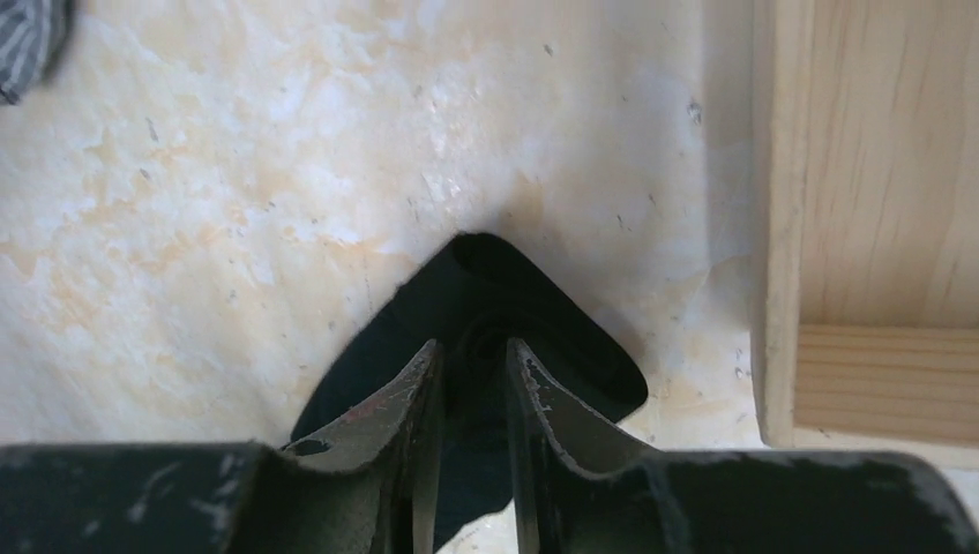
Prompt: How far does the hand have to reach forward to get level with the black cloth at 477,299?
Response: about 23mm

